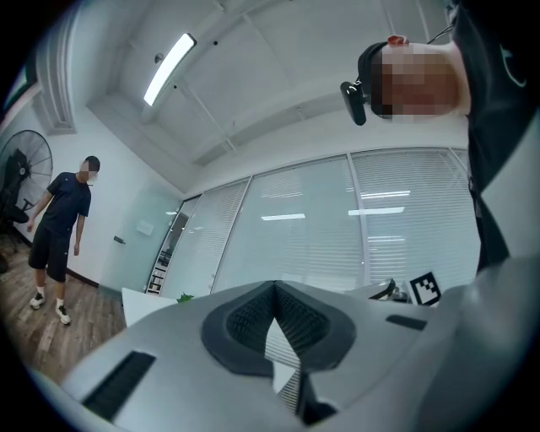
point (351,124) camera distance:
119.8 centimetres
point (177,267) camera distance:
134.6 centimetres
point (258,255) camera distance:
94.2 centimetres
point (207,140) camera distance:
222.4 centimetres
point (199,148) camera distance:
238.4 centimetres
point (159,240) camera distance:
198.3 centimetres
